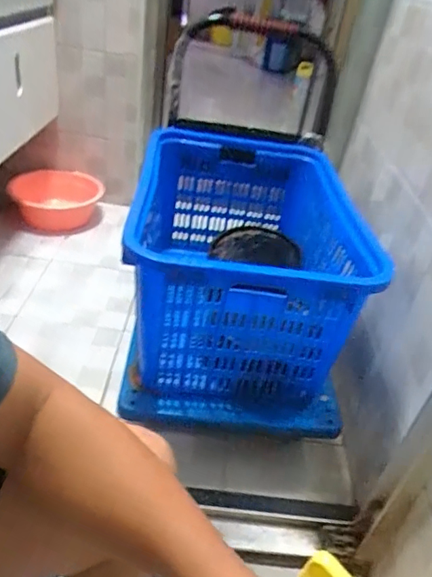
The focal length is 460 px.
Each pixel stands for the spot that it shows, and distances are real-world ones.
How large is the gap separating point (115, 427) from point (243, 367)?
0.53 meters

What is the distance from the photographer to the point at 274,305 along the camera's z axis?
0.81m

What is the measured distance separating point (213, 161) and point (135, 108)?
2.624 ft

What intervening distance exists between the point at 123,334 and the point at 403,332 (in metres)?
0.73

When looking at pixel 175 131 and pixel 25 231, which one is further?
pixel 25 231

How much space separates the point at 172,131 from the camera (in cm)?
126.7

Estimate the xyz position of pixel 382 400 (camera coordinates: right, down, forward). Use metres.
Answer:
(0.354, 0.238, 0.980)

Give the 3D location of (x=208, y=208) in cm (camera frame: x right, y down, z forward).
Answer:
(-2.2, -23.7, 137.8)

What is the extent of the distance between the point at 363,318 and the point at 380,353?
87 mm

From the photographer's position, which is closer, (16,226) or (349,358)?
(349,358)

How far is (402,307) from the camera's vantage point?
3.060ft

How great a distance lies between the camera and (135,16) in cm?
168.1

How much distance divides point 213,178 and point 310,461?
0.79 m

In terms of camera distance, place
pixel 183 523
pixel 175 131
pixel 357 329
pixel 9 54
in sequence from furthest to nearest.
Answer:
pixel 9 54, pixel 175 131, pixel 357 329, pixel 183 523

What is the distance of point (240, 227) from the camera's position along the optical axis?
132.9 centimetres

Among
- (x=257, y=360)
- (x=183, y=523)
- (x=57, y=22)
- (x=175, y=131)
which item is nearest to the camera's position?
(x=183, y=523)

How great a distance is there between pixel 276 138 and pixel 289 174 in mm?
101

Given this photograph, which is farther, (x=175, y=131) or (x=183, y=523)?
(x=175, y=131)

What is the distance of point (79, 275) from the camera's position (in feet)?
5.16

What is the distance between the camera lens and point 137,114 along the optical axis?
191.7 cm

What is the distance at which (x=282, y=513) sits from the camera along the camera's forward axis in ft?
2.94

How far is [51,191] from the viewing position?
1.78 meters

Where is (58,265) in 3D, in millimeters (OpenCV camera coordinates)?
(-554, -80, 1627)
